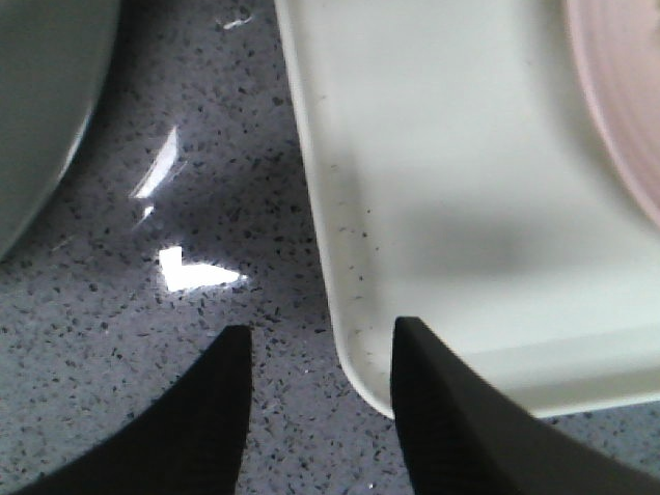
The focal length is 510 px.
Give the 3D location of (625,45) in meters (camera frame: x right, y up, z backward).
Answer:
(0.083, 0.057, -0.145)

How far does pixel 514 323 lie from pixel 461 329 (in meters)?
0.016

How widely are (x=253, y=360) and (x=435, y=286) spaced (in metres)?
0.063

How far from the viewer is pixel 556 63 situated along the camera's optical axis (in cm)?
14.7

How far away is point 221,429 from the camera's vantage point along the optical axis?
8.5cm

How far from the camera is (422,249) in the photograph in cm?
15.9

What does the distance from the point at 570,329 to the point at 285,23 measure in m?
0.126

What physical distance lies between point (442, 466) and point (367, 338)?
0.077m

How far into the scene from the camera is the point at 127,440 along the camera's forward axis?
0.071 metres

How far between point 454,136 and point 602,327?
0.076 metres

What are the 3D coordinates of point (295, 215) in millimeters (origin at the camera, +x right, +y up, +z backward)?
(-11, 10, -158)

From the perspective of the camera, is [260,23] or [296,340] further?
[296,340]

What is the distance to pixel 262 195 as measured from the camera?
0.157 m

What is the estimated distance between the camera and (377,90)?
14.9 cm

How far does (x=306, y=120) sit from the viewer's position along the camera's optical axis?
0.474 ft

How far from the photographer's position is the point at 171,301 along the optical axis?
0.164 meters

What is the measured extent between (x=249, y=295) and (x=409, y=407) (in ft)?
0.239

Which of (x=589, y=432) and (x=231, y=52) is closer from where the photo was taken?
(x=231, y=52)

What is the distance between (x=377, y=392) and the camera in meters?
0.161

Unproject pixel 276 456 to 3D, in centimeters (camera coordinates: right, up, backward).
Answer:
(-1.8, -6.9, -17.4)
